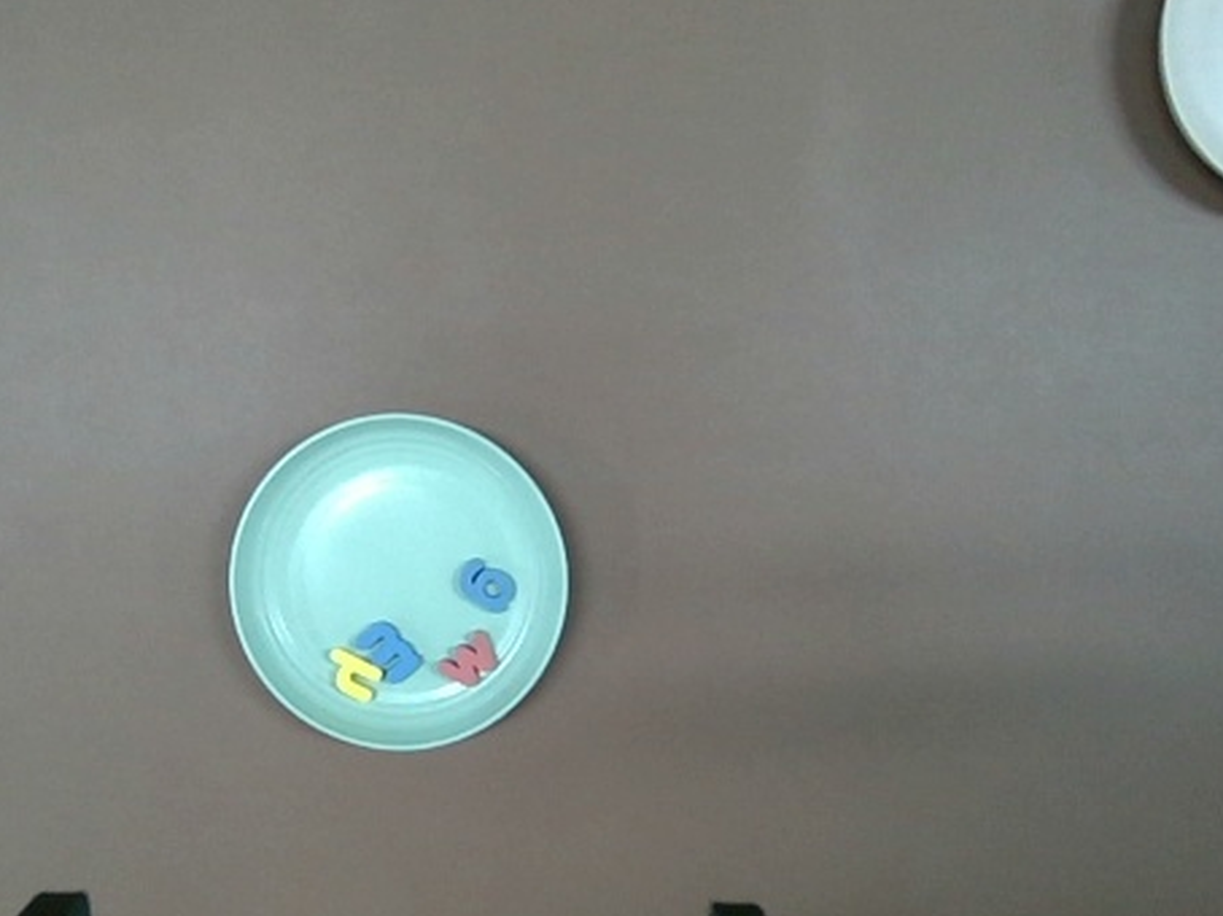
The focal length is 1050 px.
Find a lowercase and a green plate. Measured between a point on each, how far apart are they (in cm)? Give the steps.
Lowercase: at (472, 661), depth ≈ 63.2 cm
Green plate: at (321, 550), depth ≈ 63.4 cm
Gap across the image ≈ 11.3 cm
Depth gap = 63.4 - 63.2 = 0.2 cm
Total distance = √(gap across the image² + depth gap²) = √(11.3² + 0.2²) = 11.3 cm
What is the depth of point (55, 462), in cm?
63.4
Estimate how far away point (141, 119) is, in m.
0.61
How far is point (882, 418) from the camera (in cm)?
62.6
